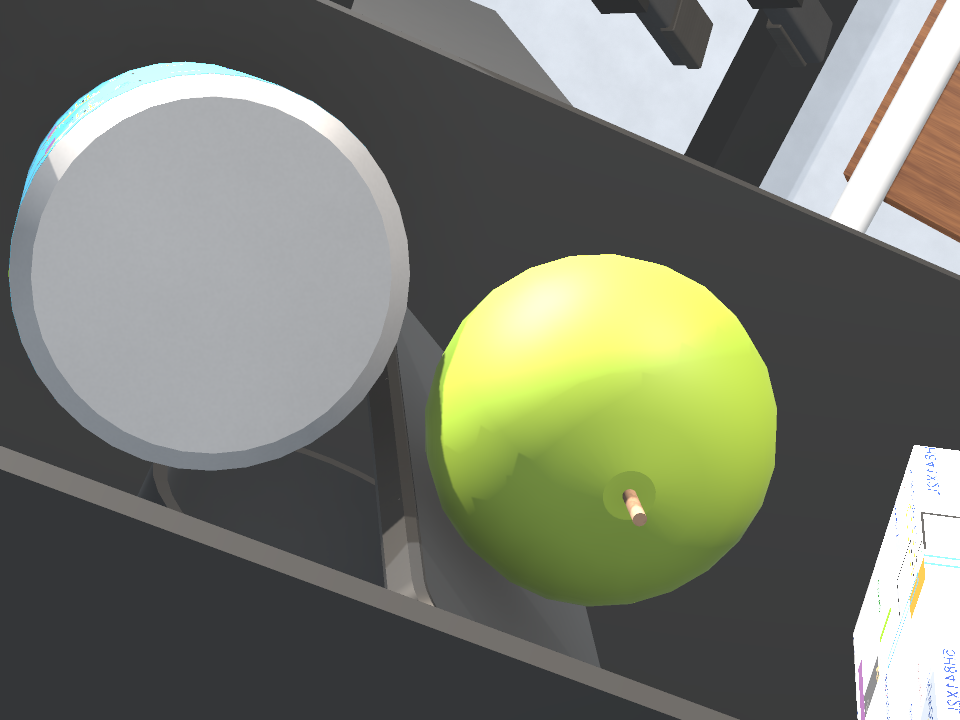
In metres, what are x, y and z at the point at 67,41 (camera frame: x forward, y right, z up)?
(0.537, -0.094, 0.073)

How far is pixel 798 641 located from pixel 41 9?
0.253 m

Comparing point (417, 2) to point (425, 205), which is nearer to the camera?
point (425, 205)

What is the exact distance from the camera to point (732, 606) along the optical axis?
0.611 meters

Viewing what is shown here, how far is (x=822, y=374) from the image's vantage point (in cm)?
58.8

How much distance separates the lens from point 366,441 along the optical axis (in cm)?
58.3

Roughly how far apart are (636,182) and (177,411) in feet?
0.548

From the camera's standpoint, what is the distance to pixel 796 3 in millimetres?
1014

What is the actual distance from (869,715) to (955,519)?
0.054 meters

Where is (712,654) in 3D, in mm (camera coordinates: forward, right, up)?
(616, 61, -77)

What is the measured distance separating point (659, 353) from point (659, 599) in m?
0.205

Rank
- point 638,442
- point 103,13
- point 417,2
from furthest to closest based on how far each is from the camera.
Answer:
point 417,2 → point 103,13 → point 638,442

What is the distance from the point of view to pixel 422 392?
19.28 inches

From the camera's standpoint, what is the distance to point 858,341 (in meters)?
0.586

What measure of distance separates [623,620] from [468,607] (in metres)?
0.196

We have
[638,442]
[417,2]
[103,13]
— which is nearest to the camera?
[638,442]

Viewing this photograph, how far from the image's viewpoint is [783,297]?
579 mm

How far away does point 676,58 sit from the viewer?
1097 millimetres

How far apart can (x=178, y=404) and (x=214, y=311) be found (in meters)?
0.018

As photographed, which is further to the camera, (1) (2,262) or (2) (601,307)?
(1) (2,262)

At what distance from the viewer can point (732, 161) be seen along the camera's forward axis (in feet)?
8.970

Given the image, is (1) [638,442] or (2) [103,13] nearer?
(1) [638,442]

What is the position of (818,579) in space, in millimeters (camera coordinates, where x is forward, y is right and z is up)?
(611, 88, -57)
